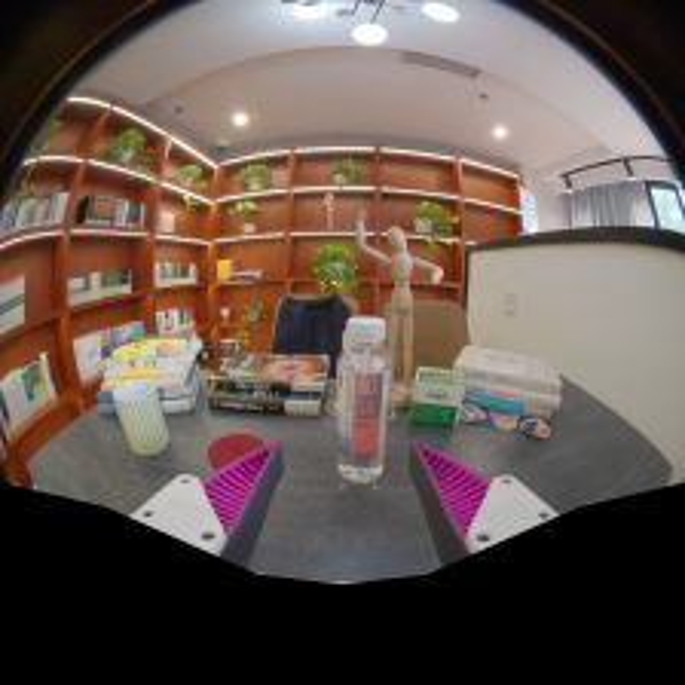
1. From the camera's perspective, is 'to the left of the yellow-and-white striped cup' a wrong description of where the bottle seen at x=362, y=362 is?
A: no
B: yes
B
2. Would the left-right distance between the yellow-and-white striped cup and the bottle seen at x=362, y=362 start shrinking if the yellow-and-white striped cup rolled toward the right of the picture?
A: yes
B: no
A
